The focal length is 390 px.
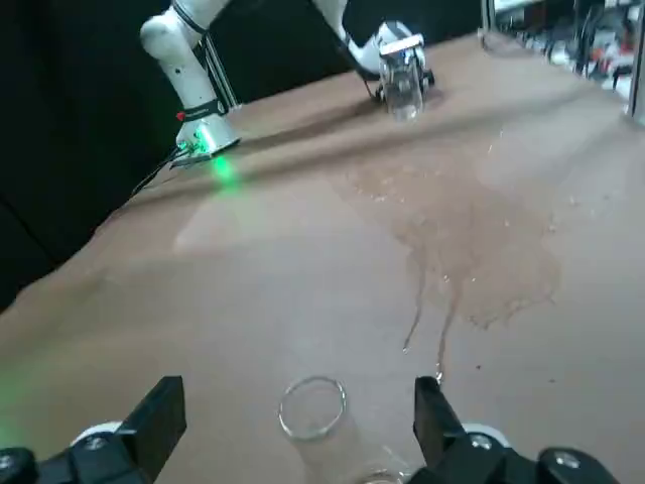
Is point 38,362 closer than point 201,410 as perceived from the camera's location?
No

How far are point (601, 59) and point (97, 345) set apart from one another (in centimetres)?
114.2

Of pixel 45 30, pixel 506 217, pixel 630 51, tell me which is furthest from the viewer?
pixel 45 30

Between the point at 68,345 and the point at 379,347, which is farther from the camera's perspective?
the point at 68,345

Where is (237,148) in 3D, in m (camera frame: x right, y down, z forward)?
(-0.269, -0.295, 1.210)

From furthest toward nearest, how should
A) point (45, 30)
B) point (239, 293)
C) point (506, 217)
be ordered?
1. point (45, 30)
2. point (239, 293)
3. point (506, 217)

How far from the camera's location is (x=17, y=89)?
863 mm

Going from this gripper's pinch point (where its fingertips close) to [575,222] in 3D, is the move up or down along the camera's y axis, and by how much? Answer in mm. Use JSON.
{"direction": "up", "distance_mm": 80}

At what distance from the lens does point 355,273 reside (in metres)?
0.508

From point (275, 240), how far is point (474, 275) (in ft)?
1.073

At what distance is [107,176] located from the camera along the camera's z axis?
3.481ft

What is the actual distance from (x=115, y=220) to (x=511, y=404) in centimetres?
99.1

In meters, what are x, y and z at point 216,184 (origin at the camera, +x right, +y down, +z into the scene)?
(-0.273, -0.151, 0.989)

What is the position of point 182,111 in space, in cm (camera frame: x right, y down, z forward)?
(-45.3, -42.5, 124.8)

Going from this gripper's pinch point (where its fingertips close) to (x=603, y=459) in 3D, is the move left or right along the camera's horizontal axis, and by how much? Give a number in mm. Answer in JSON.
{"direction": "right", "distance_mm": 194}

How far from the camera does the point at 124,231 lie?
0.906 meters

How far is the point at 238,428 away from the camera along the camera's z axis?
0.365 m

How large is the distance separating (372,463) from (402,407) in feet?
0.173

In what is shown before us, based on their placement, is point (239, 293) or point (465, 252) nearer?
point (465, 252)

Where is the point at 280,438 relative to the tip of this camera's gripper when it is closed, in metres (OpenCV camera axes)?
(-0.030, 0.117, 0.187)

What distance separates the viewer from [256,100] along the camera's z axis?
184.2 centimetres

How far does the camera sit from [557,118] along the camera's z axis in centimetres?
70.5

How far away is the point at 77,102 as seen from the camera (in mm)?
1013

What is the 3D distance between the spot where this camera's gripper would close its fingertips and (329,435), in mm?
207

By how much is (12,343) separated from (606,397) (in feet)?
2.609

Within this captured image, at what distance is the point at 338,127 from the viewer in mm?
1068

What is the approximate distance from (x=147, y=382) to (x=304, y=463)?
9.32 inches
